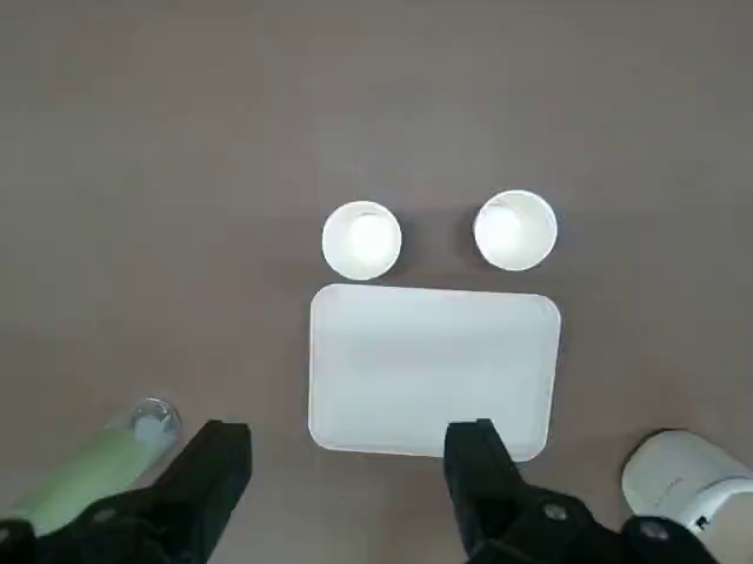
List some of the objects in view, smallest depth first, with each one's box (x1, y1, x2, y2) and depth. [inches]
white cup: [473, 190, 558, 271], 21.1 in
white cup: [321, 201, 401, 281], 21.3 in
white rectangular tray: [308, 284, 561, 461], 22.7 in

